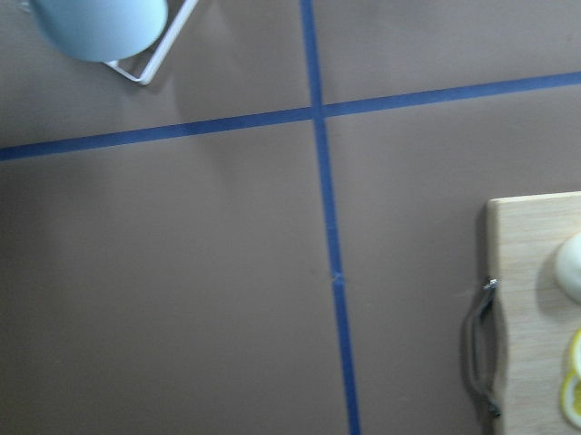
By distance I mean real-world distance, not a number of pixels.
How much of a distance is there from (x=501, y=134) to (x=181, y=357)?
12.57 inches

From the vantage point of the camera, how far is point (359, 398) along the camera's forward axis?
356mm

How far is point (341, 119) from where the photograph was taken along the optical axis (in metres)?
0.337

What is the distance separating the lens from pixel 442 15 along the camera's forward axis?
0.332 metres

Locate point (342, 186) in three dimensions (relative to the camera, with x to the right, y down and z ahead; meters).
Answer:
(0.042, -0.027, 0.342)

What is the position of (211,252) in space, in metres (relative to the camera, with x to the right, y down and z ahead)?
(-0.065, 0.026, 0.344)

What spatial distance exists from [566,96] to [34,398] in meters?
0.502

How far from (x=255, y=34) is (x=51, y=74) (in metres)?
0.163

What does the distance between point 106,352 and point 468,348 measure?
302 mm

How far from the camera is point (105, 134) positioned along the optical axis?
33.5cm

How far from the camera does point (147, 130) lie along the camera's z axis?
0.335 metres

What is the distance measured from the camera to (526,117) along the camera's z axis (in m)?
0.340

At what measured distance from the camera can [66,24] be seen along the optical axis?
0.714ft

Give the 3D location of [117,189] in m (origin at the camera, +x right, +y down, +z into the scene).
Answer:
(-0.139, -0.024, 0.338)

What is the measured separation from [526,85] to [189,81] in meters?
0.269

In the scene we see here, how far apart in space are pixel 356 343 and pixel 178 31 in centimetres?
28.9

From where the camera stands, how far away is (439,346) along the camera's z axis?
0.354 meters

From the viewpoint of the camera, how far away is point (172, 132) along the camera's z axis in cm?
33.6
